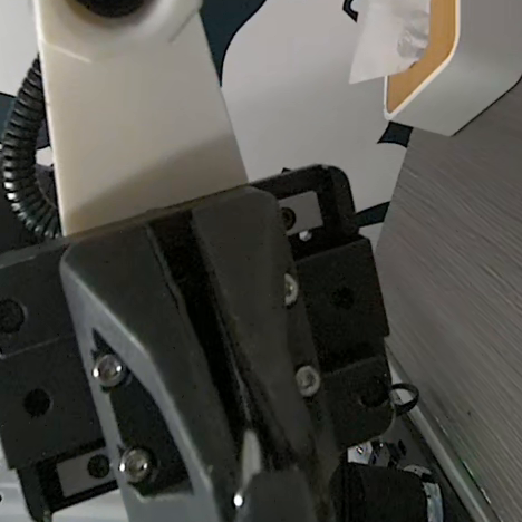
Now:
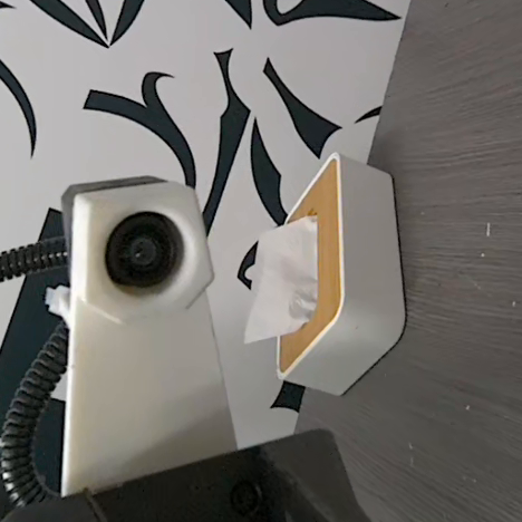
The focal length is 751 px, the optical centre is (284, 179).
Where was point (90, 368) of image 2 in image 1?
moved
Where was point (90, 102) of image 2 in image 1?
out of view
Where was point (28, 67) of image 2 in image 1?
out of view
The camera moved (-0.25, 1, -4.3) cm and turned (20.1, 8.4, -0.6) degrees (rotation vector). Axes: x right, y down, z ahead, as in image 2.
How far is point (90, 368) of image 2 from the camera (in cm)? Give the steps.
Same point in image 1: it moved, so can't triangulate
Estimated depth ≈ 19.2 cm
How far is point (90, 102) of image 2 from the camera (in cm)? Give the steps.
Same point in image 1: out of view, so can't triangulate
Estimated depth ≈ 76.5 cm
